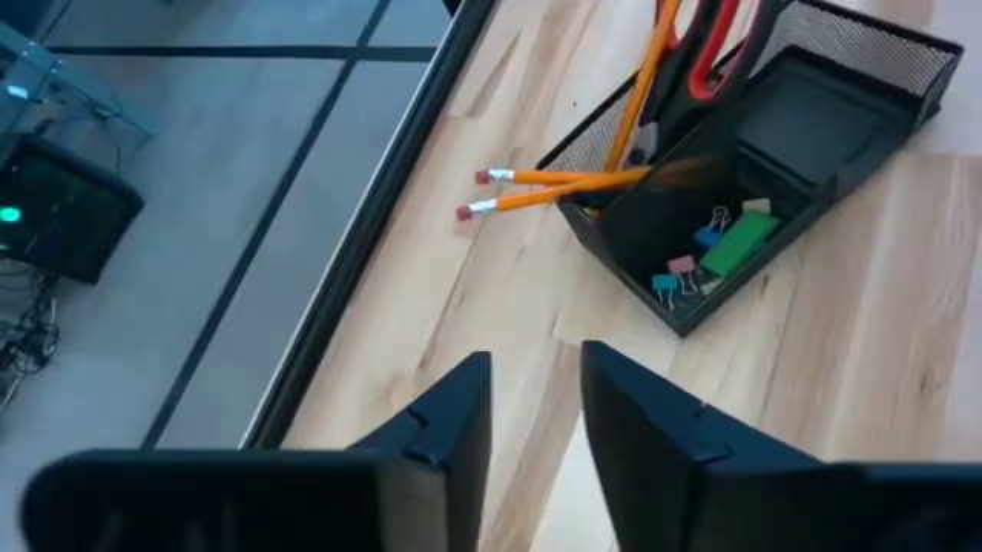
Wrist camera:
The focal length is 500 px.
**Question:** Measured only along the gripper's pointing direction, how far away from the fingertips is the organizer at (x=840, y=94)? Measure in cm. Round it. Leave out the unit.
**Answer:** 25

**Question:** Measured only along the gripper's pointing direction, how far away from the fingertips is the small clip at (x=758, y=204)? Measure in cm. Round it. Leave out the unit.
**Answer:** 21

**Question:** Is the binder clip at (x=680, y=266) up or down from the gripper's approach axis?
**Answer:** down

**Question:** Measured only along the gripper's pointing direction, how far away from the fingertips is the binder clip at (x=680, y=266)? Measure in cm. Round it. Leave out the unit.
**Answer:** 21

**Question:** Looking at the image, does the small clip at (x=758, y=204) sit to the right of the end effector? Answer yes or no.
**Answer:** yes

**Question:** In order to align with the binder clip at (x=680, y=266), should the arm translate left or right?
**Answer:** right

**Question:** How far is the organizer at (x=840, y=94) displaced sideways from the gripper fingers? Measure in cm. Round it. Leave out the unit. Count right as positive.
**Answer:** +22

